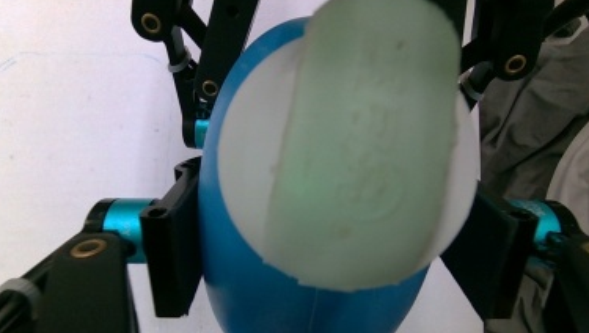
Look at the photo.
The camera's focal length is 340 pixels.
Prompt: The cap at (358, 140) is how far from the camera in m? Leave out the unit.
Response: 0.053

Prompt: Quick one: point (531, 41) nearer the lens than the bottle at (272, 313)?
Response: no

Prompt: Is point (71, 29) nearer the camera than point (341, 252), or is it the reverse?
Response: point (341, 252)

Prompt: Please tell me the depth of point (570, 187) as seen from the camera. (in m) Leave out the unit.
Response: 0.345

